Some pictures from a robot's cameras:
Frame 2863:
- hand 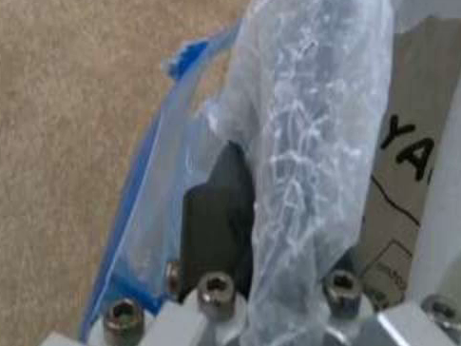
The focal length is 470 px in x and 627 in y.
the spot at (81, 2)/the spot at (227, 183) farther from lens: spot at (81, 2)
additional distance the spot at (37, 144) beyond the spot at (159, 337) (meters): 0.320
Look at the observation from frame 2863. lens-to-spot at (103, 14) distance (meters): 0.492
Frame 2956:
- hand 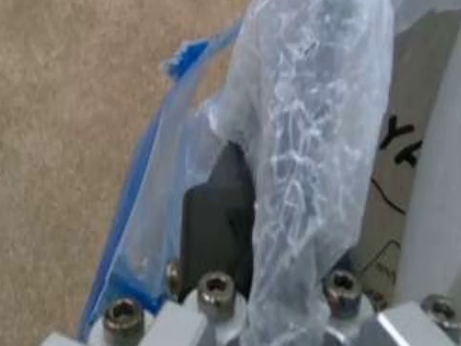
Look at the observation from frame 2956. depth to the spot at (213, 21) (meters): 0.678
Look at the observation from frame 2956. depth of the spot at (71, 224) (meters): 0.457
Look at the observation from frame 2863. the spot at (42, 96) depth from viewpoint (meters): 0.426
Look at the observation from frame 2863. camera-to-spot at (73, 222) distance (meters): 0.386
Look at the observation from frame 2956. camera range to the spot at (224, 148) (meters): 0.139
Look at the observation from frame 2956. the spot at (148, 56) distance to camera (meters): 0.603
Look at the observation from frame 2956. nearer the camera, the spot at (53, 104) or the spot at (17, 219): spot at (17, 219)
